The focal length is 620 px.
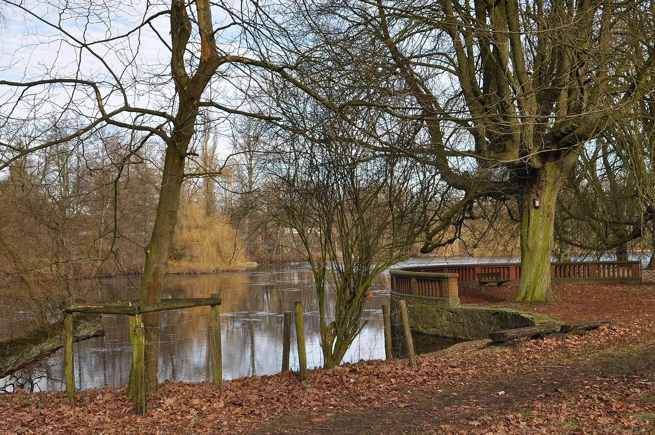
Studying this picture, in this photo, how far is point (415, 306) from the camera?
17598 mm

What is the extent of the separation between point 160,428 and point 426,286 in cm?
1185

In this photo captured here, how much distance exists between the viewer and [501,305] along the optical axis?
15112mm

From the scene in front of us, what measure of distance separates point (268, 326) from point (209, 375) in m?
6.02

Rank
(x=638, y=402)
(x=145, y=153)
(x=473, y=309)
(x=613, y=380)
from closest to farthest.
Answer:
(x=638, y=402), (x=613, y=380), (x=145, y=153), (x=473, y=309)

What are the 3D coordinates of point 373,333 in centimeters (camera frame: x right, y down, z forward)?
(137, 348, 1860)

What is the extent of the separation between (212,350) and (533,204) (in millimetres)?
9642

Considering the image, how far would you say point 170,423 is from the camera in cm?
660

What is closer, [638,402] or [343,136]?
[638,402]

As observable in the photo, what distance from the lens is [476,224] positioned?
27017 millimetres

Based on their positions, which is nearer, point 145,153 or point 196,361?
point 145,153

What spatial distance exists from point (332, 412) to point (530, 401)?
217 cm

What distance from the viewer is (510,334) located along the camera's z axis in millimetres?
10944

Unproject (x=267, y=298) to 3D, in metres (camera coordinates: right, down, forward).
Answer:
(-2.55, 3.42, 26.06)

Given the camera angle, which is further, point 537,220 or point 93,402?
point 537,220

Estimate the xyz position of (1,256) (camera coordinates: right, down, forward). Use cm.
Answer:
(-790, 94, 1493)

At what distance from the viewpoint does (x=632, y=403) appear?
20.2ft

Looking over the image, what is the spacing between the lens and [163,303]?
7.15 metres

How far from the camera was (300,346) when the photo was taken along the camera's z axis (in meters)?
8.64

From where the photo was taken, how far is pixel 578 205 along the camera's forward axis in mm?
21709

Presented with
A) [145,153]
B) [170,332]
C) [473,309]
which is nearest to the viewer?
[145,153]

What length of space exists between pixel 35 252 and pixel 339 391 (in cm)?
1013

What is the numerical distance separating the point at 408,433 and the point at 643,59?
10.9 m
